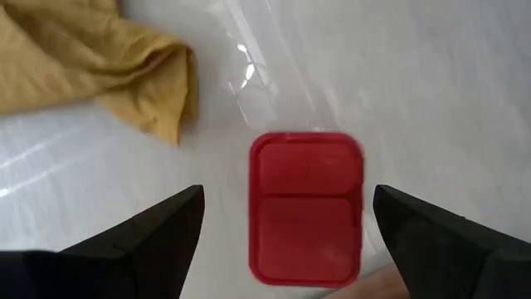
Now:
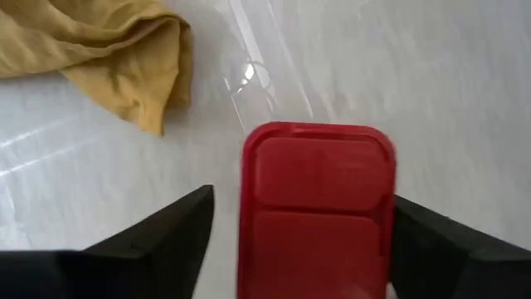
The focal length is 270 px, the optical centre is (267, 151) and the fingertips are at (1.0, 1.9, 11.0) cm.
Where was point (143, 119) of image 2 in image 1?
[162, 132]
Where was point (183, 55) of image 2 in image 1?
[190, 77]
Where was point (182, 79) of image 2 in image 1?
[191, 97]
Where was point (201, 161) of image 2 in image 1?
[213, 161]
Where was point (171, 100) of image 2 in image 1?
[184, 114]
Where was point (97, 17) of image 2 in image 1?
[117, 50]
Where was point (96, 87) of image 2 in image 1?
[122, 109]
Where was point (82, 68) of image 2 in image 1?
[109, 94]
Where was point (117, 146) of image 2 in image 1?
[141, 155]
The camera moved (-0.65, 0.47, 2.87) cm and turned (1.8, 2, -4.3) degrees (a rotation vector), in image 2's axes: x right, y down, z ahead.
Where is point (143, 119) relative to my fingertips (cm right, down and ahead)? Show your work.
Same point in image 1: (162, 132)
Lens distortion: small, but there's too little parallax to triangulate reliably
Estimated depth ~ 14.1 cm
Right of the camera = (x - centre x) * depth / focal length = (143 - 267) * 14.1 / 270 = -6.5 cm
Down from the camera = (y - centre y) * depth / focal length = (119 - 151) * 14.1 / 270 = -1.7 cm
Offset = (right, down, depth) - fingertips = (-6.5, -1.7, 14.1) - (1.0, 1.9, 11.0) = (-7.5, -3.6, 3.1) cm
Would closing now pinch that exact spot? no
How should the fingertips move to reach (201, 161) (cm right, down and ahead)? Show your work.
Same point in image 1: (213, 161)
Lens distortion: small
Without the rotation = (213, 161) rotated by (-1.8, -2, 4.3) degrees = (202, 165)
Disparity in y = 165 - 161 = 4 px, too small to triangulate
Estimated depth ~ 16.2 cm
Right of the camera = (x - centre x) * depth / focal length = (201 - 267) * 16.2 / 270 = -4.0 cm
Down from the camera = (y - centre y) * depth / focal length = (161 - 151) * 16.2 / 270 = 0.6 cm
Offset = (right, down, depth) - fingertips = (-4.0, 0.6, 16.2) - (1.0, 1.9, 11.0) = (-5.0, -1.3, 5.2) cm
Would closing now pinch that exact spot? no
